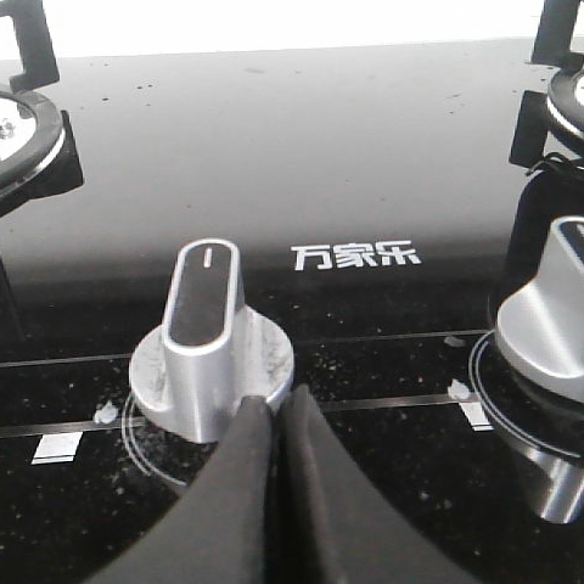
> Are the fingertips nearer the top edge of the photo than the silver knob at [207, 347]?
No.
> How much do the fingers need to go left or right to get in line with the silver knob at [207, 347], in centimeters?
Something like 1.4 centimeters to the left.
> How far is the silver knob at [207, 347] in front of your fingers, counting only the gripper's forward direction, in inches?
Close to 0.6 inches.
